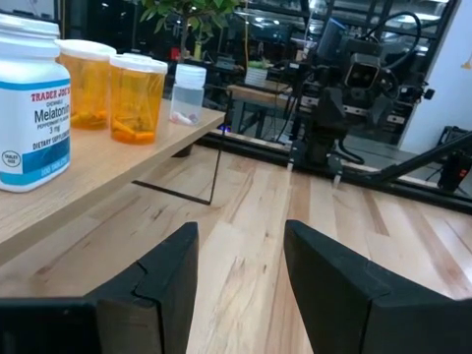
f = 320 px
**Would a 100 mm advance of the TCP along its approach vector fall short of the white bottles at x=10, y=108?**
no

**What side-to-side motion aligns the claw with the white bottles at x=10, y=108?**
Close to 102 mm left.

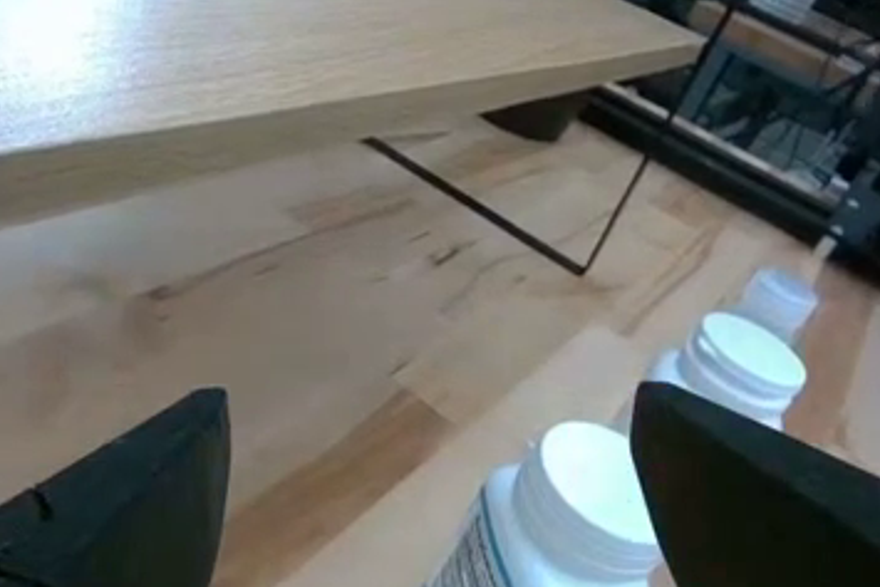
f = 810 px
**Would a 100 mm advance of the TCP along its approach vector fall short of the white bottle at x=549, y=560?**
no

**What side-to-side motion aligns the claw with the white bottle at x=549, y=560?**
Close to 36 mm right.

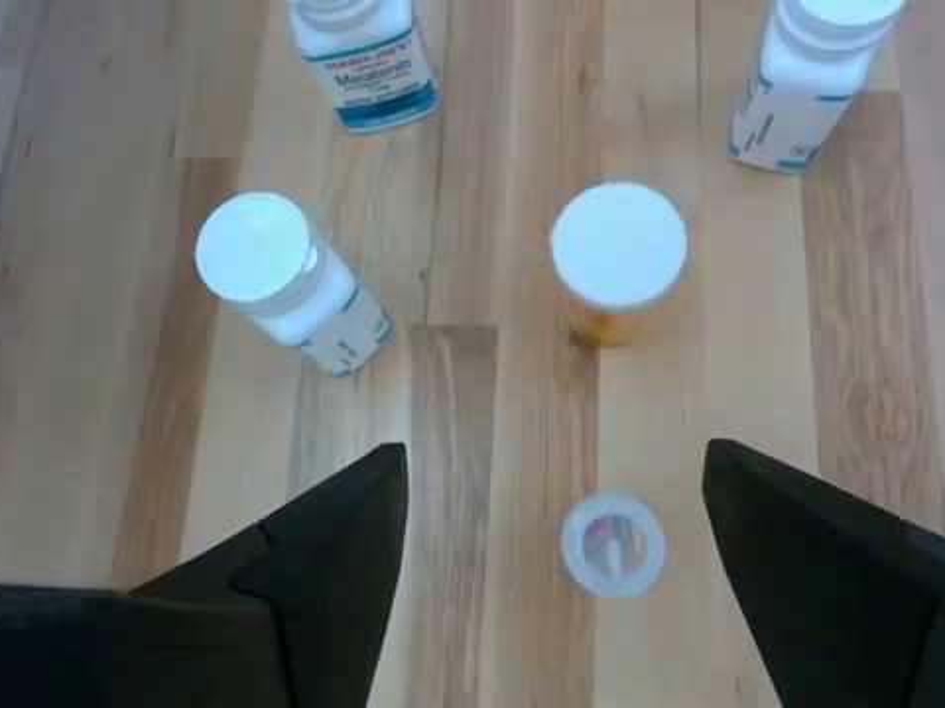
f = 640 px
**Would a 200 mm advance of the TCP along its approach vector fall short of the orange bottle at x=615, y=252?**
no

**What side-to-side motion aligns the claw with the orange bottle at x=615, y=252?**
Close to 29 mm right.

